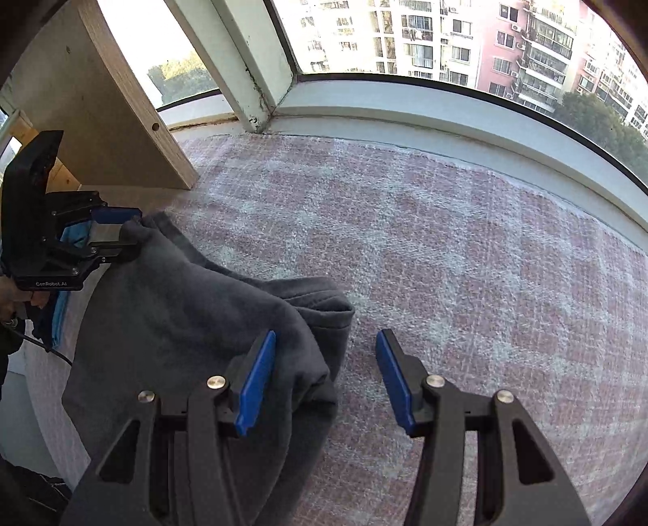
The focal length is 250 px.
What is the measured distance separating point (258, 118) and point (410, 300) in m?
0.203

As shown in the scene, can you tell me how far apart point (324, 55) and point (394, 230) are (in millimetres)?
171

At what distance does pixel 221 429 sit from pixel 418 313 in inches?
4.04

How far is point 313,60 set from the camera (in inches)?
6.53

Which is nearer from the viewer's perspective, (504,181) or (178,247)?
(504,181)

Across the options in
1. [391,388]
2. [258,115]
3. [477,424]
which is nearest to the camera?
[477,424]

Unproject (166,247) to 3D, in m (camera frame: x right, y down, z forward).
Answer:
(-0.121, -0.018, 0.164)

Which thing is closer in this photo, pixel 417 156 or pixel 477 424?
pixel 477 424

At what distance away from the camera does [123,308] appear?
145 mm

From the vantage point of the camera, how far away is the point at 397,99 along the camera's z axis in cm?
15.9

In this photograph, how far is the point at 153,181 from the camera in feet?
0.686

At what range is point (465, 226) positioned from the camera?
12.9 centimetres

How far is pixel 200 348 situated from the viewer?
131 mm

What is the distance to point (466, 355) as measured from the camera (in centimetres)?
10.7

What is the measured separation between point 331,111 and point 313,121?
1.8 centimetres

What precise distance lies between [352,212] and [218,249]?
93 millimetres

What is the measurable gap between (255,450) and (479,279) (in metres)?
0.149

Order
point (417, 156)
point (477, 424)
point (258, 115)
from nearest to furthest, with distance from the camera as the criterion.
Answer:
point (477, 424) → point (417, 156) → point (258, 115)

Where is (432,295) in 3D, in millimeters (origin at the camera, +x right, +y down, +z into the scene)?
(56, 13, 121)

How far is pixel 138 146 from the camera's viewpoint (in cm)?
16.0

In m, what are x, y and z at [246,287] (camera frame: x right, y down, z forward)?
(-0.044, 0.009, 0.134)

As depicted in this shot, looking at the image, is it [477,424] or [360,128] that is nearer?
[477,424]

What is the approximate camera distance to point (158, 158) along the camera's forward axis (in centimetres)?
16.9
